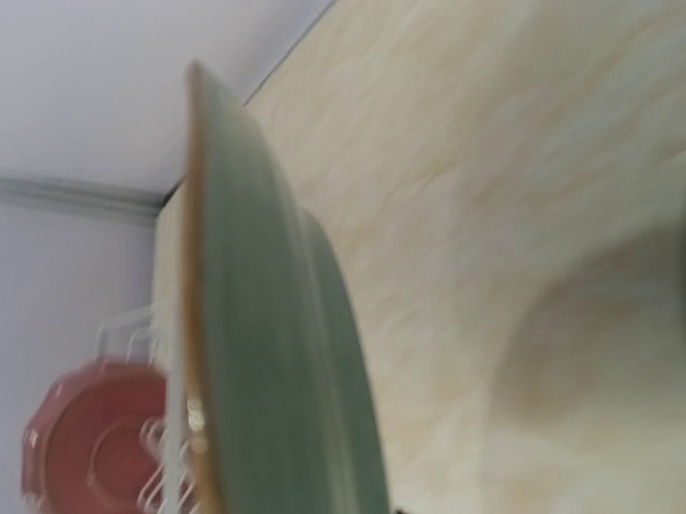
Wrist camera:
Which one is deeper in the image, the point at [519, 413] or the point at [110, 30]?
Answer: point at [110, 30]
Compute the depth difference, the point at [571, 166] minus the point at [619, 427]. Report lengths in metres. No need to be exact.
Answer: 0.04
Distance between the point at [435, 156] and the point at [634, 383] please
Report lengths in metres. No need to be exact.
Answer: 0.18
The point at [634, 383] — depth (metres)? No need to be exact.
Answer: 0.20
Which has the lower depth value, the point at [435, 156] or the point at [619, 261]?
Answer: point at [619, 261]
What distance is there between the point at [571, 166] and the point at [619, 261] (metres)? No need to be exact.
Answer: 0.05
